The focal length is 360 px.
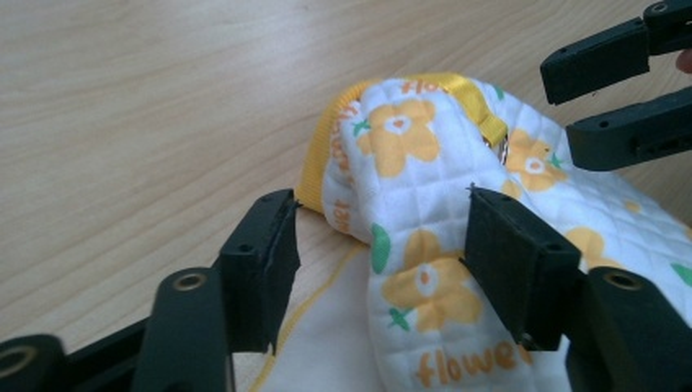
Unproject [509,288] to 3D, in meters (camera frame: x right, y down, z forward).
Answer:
(0.035, 0.019, 0.075)

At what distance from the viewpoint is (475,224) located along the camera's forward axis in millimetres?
87

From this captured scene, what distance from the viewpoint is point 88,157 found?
0.553 feet

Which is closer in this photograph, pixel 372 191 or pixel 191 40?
pixel 372 191

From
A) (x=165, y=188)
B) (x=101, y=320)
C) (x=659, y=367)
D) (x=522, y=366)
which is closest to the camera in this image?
(x=659, y=367)

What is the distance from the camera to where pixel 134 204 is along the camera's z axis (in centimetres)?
15.9

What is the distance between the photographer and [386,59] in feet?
0.759

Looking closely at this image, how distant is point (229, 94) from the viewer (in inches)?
7.87

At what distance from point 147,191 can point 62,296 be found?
0.052m

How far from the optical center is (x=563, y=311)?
6.9cm

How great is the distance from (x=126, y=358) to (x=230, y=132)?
0.142 meters

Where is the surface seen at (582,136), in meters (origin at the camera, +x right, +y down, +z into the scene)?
(0.087, -0.022, 0.130)

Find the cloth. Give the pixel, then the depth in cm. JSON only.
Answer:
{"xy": [408, 154], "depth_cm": 11.4}

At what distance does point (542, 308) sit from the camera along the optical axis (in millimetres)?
69

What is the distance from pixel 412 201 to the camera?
11.0 centimetres

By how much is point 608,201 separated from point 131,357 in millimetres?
150

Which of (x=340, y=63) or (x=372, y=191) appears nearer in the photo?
(x=372, y=191)

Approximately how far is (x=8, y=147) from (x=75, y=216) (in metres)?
0.054
